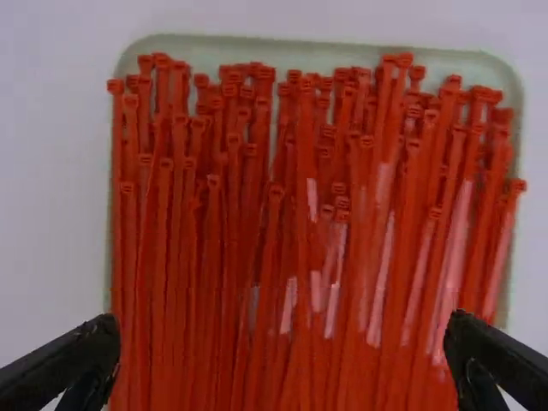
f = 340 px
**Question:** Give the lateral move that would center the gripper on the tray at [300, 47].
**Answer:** Probably 1.2 cm to the right.

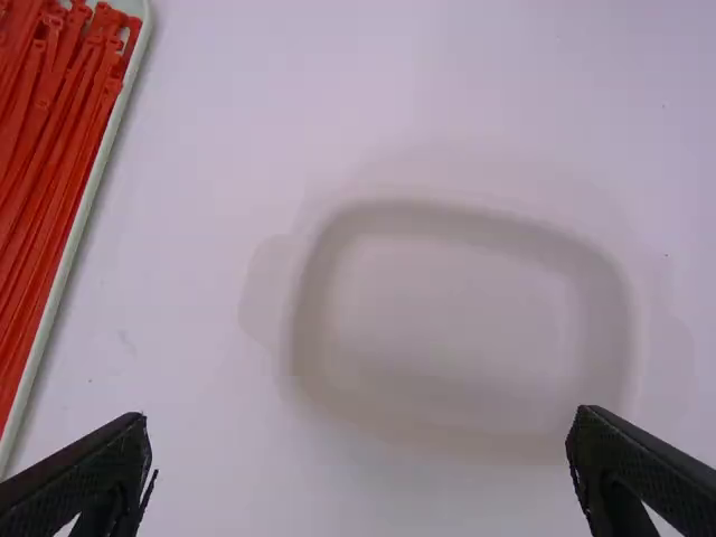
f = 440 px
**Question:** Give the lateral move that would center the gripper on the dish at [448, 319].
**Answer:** Probably 5.4 cm to the right.

